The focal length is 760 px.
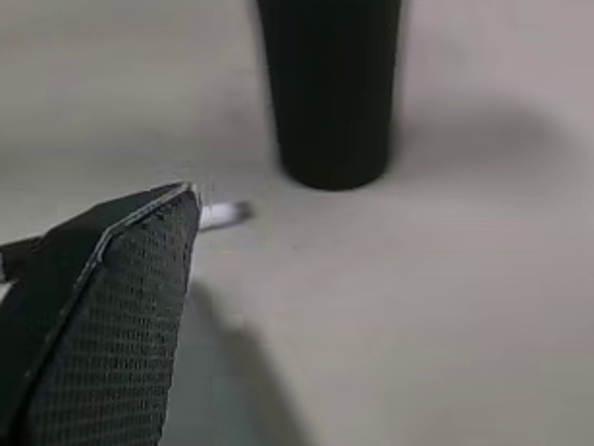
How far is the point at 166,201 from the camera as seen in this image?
9.6 cm

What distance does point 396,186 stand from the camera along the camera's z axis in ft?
1.195

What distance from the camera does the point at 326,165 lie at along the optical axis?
35.9cm

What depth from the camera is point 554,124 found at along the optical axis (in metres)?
0.401

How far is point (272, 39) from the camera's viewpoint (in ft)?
1.096

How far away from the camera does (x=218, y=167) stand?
0.391 meters

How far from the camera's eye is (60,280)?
73 mm

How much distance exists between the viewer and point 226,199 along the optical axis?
365mm
